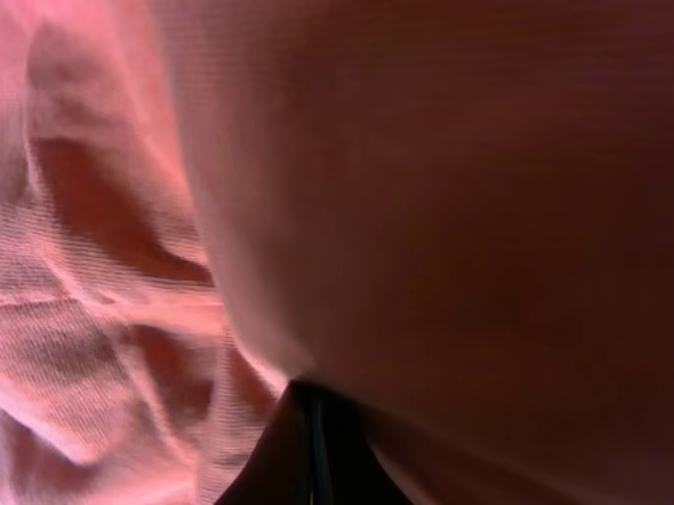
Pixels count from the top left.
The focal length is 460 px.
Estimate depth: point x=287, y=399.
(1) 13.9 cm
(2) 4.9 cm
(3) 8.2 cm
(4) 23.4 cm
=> 3
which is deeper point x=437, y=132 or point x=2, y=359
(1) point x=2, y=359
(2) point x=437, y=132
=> 1
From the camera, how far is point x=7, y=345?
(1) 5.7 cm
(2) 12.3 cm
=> 2
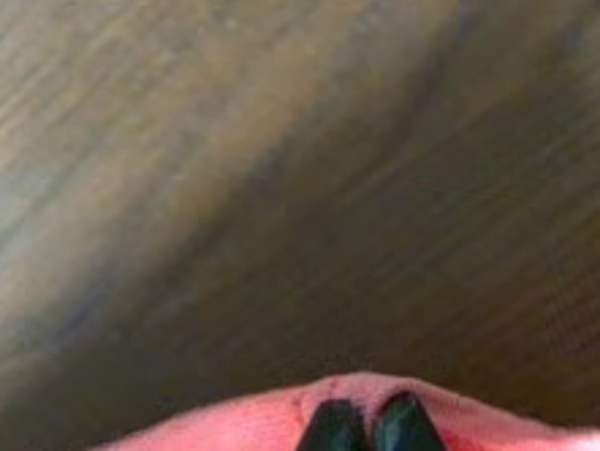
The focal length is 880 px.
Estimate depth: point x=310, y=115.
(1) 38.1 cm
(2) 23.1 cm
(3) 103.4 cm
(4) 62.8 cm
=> 2
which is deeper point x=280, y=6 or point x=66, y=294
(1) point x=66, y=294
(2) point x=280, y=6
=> 1
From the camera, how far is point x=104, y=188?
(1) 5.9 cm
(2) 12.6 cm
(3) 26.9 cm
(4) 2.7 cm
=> 3
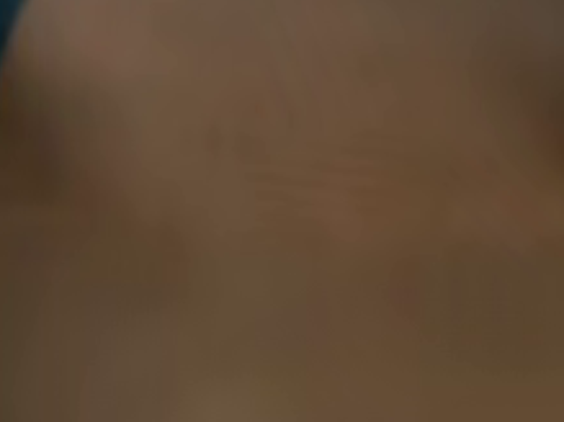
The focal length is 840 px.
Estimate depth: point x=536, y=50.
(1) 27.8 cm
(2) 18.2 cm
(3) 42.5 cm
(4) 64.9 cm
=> 4
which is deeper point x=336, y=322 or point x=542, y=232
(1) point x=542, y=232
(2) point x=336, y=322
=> 1
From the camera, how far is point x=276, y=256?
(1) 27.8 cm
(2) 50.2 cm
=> 2
